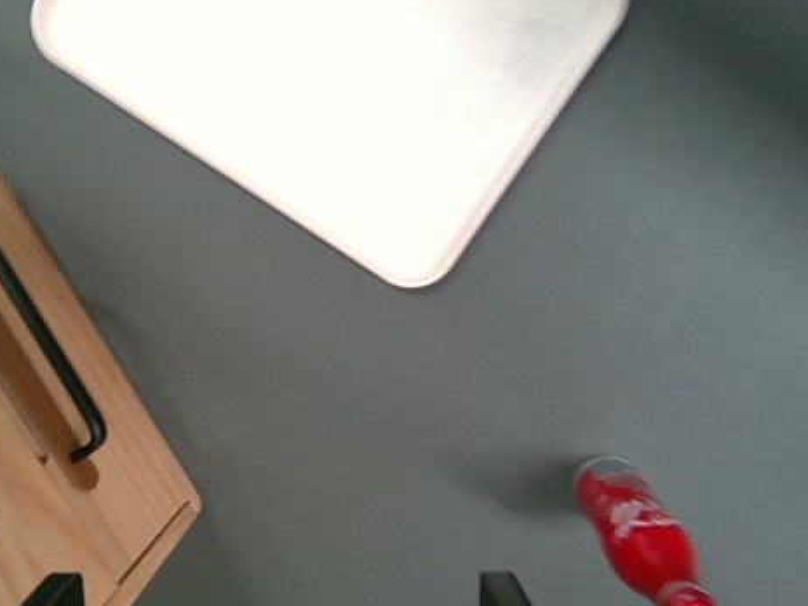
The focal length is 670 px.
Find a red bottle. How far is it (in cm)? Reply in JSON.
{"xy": [650, 551], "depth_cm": 41.3}
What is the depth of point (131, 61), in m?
0.52
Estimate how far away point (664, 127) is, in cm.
47.9
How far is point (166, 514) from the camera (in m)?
0.53
